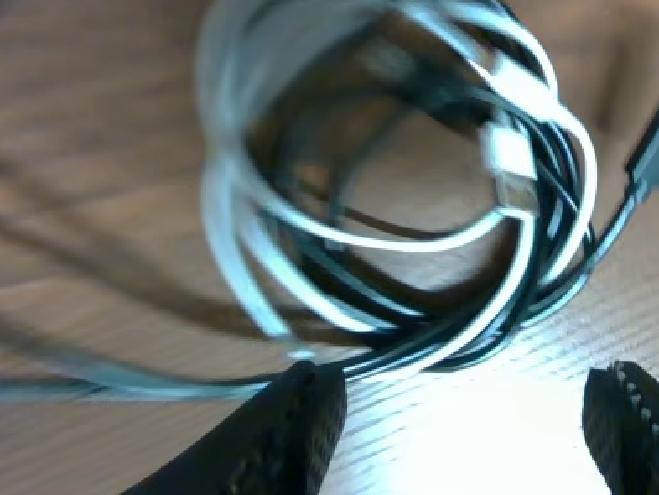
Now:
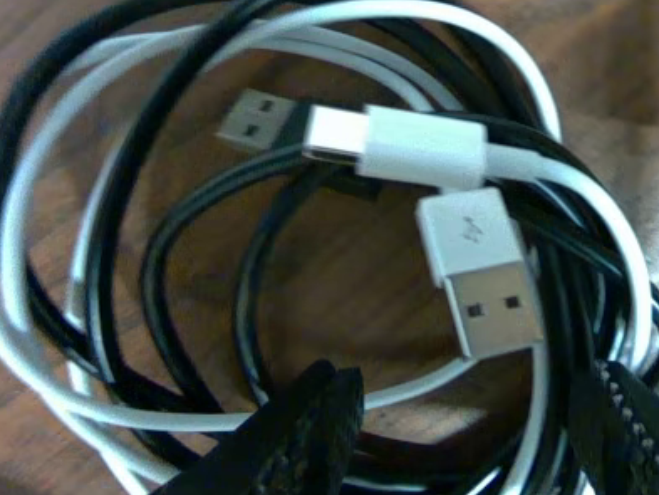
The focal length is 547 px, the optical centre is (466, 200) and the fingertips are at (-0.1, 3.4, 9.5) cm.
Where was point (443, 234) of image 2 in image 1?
[498, 145]
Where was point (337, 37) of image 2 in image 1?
[455, 28]
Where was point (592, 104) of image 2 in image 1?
[578, 112]
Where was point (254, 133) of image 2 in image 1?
[395, 67]
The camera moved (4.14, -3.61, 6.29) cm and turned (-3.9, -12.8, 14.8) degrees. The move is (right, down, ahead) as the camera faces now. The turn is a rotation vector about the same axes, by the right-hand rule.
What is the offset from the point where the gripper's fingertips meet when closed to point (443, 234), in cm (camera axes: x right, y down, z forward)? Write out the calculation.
In image 1: (498, 145)
Lens distortion: small
Without the rotation = (498, 145) rotated by (3.9, 12.8, -14.8) degrees = (603, 82)
Shift in x = 603 - 443 = 160 px
Pixels from centre = 603 - 466 = 137 px
Depth = (focal length × move right - pixels from centre × move ahead) / shift = (547 × 4.14 - 137 × 6.29) / 160 = (2264.58 - 861.73) / 160 = 1402.85 / 160 = 8.8 cm
Right of the camera = (x - centre x) × depth / focal length = (443 - 466) × 8.8 / 547 = -0.4 cm
Down from the camera = (y - centre y) × depth / focal length = (234 - 200) × 8.8 / 547 = 0.5 cm
Offset = (right, down, depth) - fingertips = (-0.4, 0.5, 8.8) - (-0.1, 3.4, 9.5) = (-0.3, -2.9, -0.7) cm
Between the fingers? no
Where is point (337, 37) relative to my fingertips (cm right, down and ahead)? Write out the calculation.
In image 1: (455, 28)
Lens distortion: small
Without the rotation = (455, 28) rotated by (3.9, 12.8, -14.8) degrees = (528, -23)
Shift in x = 528 - 337 = 191 px
Pixels from centre = 528 - 466 = 62 px
Depth = (focal length × move right - pixels from centre × move ahead) / shift = (547 × 4.14 - 62 × 6.29) / 191 = (2264.58 - 389.98) / 191 = 1874.6 / 191 = 9.8 cm
Right of the camera = (x - centre x) × depth / focal length = (337 - 466) × 9.8 / 547 = -2.3 cm
Down from the camera = (y - centre y) × depth / focal length = (37 - 200) × 9.8 / 547 = -2.9 cm
Offset = (right, down, depth) - fingertips = (-2.3, -2.9, 9.8) - (-0.1, 3.4, 9.5) = (-2.2, -6.3, 0.3) cm
Between the fingers? no
